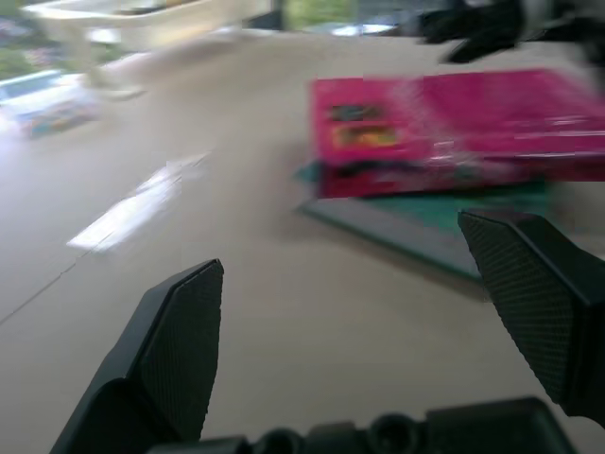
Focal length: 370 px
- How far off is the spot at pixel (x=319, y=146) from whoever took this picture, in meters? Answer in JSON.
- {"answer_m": 0.289}
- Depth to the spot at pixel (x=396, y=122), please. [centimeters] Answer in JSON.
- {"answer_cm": 30.7}
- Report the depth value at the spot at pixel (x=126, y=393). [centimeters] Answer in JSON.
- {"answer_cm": 6.2}
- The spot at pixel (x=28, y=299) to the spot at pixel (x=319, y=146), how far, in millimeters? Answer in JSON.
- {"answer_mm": 221}
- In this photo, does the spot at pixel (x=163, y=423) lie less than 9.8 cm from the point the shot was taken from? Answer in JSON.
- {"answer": true}
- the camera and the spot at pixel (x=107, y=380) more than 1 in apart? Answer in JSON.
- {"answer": true}
